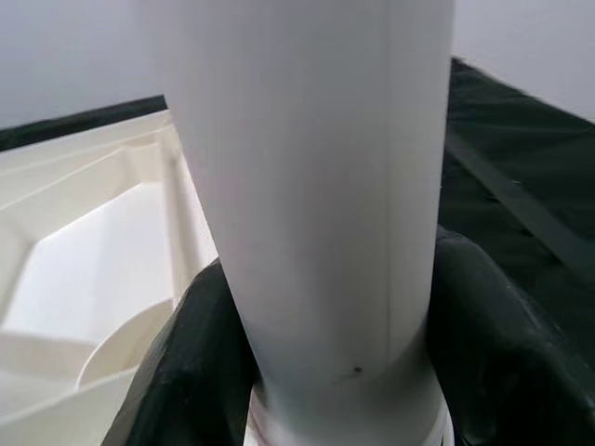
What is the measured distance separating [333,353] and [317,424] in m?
0.019

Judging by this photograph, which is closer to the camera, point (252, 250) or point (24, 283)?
point (252, 250)

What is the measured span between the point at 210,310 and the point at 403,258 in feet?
0.109

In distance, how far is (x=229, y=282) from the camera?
0.061 m

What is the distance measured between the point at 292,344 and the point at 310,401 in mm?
14

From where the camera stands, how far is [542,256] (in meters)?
0.268

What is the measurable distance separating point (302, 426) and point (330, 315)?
1.14 inches

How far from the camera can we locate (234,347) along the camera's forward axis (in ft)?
0.213

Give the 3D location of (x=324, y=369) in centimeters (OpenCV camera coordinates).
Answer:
(0.4, 2.5, 6.2)

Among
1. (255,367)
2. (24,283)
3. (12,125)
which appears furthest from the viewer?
(12,125)

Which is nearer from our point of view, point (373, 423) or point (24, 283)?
point (373, 423)

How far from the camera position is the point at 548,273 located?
25.4 centimetres

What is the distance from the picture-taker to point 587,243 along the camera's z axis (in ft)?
0.906

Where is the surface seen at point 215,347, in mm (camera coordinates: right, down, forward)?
(-13, 21, 60)

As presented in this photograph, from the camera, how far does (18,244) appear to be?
0.285 m

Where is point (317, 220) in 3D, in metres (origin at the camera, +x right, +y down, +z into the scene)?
(0.003, 0.000, 0.052)

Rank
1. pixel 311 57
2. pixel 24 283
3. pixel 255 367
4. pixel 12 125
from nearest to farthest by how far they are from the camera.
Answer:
pixel 311 57 < pixel 255 367 < pixel 24 283 < pixel 12 125

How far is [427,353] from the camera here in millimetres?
69

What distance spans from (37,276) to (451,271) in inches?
11.46

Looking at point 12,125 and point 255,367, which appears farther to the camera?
point 12,125

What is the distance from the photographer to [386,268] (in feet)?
0.178

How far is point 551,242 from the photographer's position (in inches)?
10.99

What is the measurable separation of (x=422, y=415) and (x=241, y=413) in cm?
3.5
